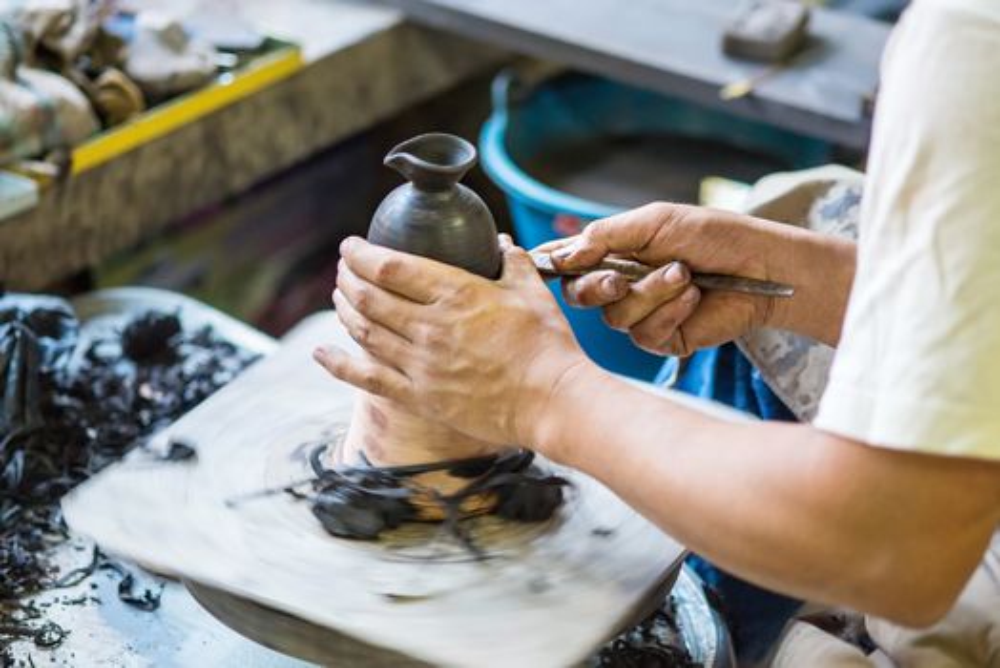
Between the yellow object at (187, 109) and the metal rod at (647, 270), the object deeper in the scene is the yellow object.
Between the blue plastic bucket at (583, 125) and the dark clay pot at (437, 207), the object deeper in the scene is the blue plastic bucket.
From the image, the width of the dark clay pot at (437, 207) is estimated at 0.1 m.
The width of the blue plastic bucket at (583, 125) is 0.3 m.
